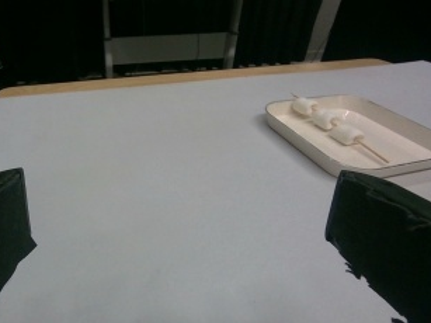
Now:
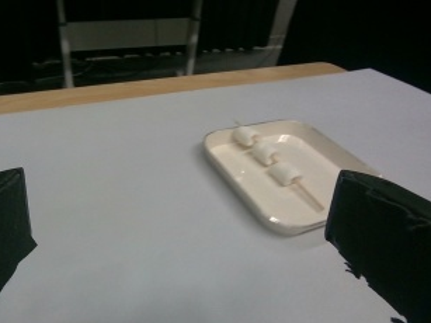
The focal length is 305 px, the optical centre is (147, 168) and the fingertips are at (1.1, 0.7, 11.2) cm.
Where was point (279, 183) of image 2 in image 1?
[341, 143]
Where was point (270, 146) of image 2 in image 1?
[329, 113]
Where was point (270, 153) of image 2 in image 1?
[330, 118]
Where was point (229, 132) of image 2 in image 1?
[288, 104]
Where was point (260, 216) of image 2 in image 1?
[328, 163]
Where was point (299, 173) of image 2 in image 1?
[361, 133]
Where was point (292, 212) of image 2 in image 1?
[358, 165]
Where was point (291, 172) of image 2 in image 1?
[352, 131]
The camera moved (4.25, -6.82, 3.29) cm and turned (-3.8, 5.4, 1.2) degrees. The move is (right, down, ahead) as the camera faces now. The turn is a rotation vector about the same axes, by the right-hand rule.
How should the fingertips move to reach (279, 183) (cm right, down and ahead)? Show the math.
Match in image 1: (341, 143)
Lens distortion: small
With the camera's turn undone = (341, 143) rotated by (3.8, -5.4, -1.2) degrees = (303, 121)
Parallax in y = 121 − 183 = -62 px
Pixels from centre = 121 − 168 = -47 px
Depth = (focal length × move down − pixels from centre × move ahead) / parallax = (305 × (-6.82) − (-47) × 3.29) / (-62) = (-2080.1 − (-154.63)) / (-62) = -1925.47 / (-62) = 31.1 cm
Right of the camera = (x − centre x) × depth / focal length = (279 − 147) × 31.1 / 305 = 13.5 cm
Down from the camera = (y − centre y) × depth / focal length = (183 − 168) × 31.1 / 305 = 1.5 cm
From the fingertips = (right, down, depth) − fingertips = (13.5, 1.5, 31.1) − (1.1, 0.7, 11.2) = (12.4, 0.8, 19.9) cm
Between the fingers? no
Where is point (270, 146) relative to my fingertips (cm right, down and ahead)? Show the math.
Match in image 1: (329, 113)
Lens distortion: small
With the camera's turn undone = (329, 113) rotated by (3.8, -5.4, -1.2) degrees = (293, 92)
Parallax in y = 92 − 146 = -54 px
Pixels from centre = 92 − 168 = -76 px
Depth = (focal length × move down − pixels from centre × move ahead) / parallax = (305 × (-6.82) − (-76) × 3.29) / (-54) = (-2080.1 − (-250.04)) / (-54) = -1830.06 / (-54) = 33.9 cm
Right of the camera = (x − centre x) × depth / focal length = (270 − 147) × 33.9 / 305 = 13.7 cm
Down from the camera = (y − centre y) × depth / focal length = (146 − 168) × 33.9 / 305 = -2.4 cm
From the fingertips = (right, down, depth) − fingertips = (13.7, -2.4, 33.9) − (1.1, 0.7, 11.2) = (12.6, -3.1, 22.7) cm
Between the fingers? no
